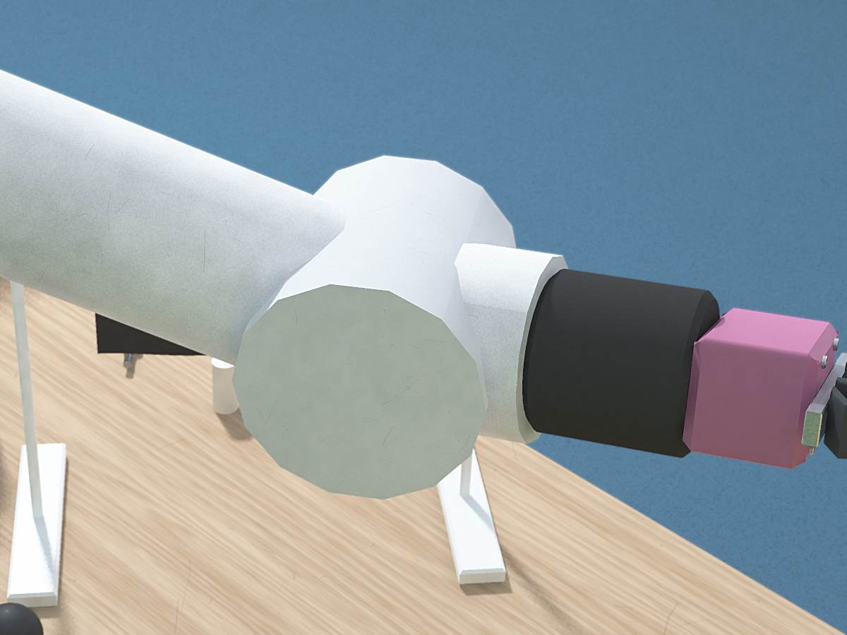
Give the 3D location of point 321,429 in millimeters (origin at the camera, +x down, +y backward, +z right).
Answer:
(44, -713, -41)

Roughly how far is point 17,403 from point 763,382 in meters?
0.771

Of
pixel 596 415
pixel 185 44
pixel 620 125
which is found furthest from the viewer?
pixel 185 44

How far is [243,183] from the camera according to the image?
0.714m

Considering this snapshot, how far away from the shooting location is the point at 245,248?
0.700 metres

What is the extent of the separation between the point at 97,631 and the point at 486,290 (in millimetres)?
509

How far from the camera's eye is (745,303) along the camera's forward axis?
2669mm

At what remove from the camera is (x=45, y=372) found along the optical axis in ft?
4.411

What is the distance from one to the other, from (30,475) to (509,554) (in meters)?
0.317

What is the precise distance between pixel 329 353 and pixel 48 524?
539mm

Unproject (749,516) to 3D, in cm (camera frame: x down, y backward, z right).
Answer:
(24.8, -223.6, 40.6)

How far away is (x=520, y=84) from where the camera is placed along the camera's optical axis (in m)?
3.293

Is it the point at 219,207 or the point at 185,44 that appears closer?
the point at 219,207

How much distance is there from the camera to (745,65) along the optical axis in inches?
134.10

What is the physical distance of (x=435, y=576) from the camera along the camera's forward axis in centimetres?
116.6

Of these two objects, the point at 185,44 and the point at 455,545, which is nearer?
the point at 455,545

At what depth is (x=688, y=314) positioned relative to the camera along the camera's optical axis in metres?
0.684

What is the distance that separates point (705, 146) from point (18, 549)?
2142mm

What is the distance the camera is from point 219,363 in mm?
1292

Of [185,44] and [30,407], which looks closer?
[30,407]

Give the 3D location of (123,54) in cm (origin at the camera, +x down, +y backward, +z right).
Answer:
(-48.7, -332.9, -55.7)

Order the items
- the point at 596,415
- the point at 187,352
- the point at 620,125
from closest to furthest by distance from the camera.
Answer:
1. the point at 596,415
2. the point at 187,352
3. the point at 620,125

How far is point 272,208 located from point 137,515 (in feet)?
1.780
